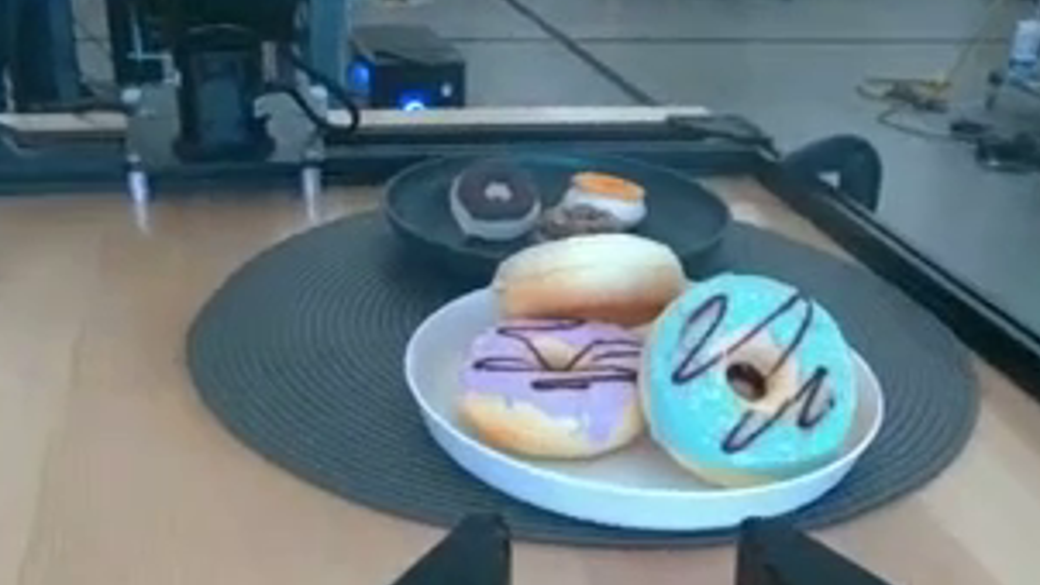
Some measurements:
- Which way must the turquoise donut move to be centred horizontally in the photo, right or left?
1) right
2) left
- 2
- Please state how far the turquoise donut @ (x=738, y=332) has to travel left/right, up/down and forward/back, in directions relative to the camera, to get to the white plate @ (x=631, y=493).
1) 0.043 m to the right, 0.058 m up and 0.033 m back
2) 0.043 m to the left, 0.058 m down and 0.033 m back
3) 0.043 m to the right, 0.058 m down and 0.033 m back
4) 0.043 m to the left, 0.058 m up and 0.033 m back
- 2
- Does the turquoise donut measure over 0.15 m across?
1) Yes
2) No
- 2
